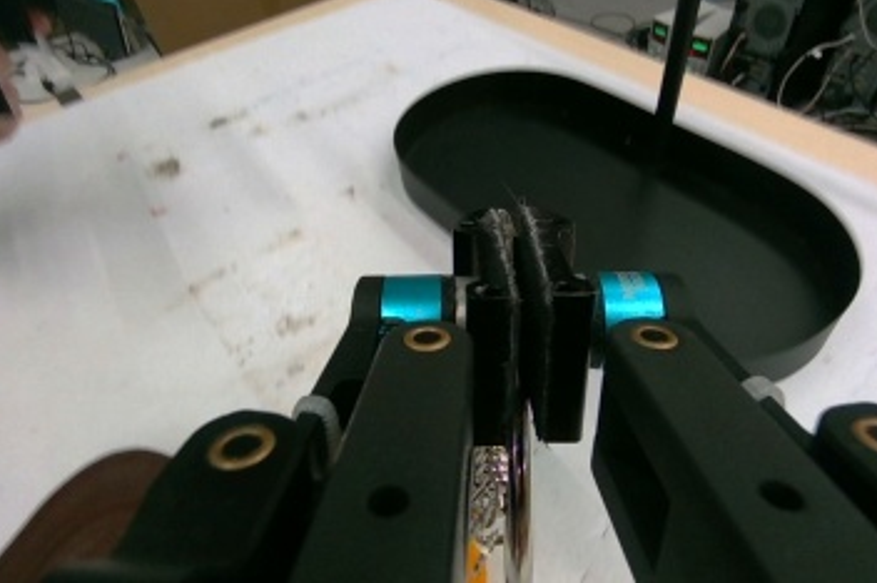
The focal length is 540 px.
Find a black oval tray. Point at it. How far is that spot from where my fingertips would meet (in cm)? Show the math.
Where the fingertips would meet: pixel (508, 314), depth ≈ 11.2 cm
Black oval tray: pixel (521, 135), depth ≈ 40.1 cm
Forward = object depth - fingertip depth = 40.1 - 11.2 = 28.9 cm
Right of the fingertips ≈ 3.3 cm
Down from the fingertips ≈ -11.5 cm
Distance = √(forward² + right² + down²) = √(28.9² + 3.3² + (-11.5)²) = 31.3 cm
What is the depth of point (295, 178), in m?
0.391
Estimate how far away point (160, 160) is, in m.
0.421
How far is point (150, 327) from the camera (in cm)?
30.6
